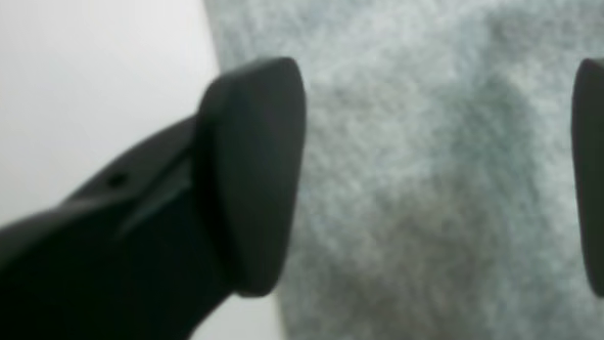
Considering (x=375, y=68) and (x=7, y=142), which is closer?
(x=375, y=68)

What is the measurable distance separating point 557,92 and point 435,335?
7.1cm

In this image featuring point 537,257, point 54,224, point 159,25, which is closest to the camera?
point 54,224

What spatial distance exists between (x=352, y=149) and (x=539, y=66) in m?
0.057

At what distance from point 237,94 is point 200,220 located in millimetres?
20

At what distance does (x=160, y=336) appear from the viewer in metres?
0.087

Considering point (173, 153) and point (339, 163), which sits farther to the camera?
point (339, 163)

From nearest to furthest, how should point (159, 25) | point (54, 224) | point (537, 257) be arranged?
point (54, 224)
point (537, 257)
point (159, 25)

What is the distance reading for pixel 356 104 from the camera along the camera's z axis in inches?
6.22

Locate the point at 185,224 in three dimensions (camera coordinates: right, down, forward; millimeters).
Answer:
(-16, 8, 88)

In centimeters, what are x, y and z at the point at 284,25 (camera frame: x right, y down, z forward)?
(-0.5, -4.5, 17.8)

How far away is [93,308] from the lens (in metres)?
0.075

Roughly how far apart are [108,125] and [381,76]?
98 millimetres

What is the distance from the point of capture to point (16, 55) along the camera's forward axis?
0.763 ft

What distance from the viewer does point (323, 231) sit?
0.523ft

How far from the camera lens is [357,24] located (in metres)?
0.167

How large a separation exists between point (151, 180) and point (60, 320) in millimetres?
20

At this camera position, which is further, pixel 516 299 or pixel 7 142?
pixel 7 142

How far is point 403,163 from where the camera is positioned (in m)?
0.152

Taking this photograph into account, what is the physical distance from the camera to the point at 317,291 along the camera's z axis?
0.159 metres

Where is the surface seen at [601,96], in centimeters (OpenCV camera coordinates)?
(5.1, -1.2, 8.5)

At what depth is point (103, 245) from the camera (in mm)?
76

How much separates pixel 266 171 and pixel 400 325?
0.067m
